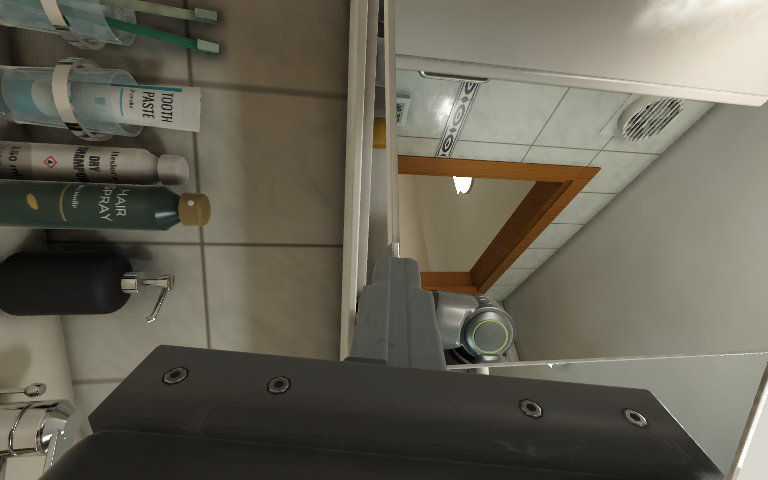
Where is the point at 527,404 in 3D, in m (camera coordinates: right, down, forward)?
(0.029, 0.033, 0.067)

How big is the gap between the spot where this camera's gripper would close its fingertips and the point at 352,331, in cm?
21.4

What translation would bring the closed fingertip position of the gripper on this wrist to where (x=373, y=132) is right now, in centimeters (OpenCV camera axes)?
(-1.7, -13.3, 19.6)

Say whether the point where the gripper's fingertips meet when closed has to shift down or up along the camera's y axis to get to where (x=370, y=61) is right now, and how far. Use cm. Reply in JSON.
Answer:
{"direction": "up", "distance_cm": 18.7}

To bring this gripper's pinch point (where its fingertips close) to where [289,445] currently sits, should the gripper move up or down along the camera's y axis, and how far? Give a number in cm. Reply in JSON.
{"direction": "down", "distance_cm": 1.8}

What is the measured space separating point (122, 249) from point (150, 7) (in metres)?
0.286

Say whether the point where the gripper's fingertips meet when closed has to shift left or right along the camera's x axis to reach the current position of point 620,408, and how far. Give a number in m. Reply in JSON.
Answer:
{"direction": "right", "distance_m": 0.043}

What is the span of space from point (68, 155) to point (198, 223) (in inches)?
5.78

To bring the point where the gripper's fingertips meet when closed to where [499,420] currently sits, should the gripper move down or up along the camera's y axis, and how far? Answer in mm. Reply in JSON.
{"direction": "down", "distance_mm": 17}

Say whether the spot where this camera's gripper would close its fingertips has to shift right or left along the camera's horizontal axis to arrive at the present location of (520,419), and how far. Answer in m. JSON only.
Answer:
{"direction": "right", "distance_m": 0.020}

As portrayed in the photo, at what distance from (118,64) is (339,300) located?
0.396m

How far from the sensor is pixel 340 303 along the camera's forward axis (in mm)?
500

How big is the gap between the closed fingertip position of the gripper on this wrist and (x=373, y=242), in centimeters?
31.6

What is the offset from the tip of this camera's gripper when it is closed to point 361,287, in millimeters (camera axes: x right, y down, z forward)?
(-31, 35, 206)

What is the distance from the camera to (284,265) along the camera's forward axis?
1.551 ft

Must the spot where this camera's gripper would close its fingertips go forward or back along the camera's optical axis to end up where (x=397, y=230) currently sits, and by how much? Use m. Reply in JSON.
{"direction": "forward", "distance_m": 0.025}

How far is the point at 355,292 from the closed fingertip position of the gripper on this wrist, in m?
0.192

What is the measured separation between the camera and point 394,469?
0.173ft

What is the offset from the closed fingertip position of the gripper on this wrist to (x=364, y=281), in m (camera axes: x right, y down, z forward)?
(-0.027, 0.029, 0.205)

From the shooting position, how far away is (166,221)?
0.342 metres
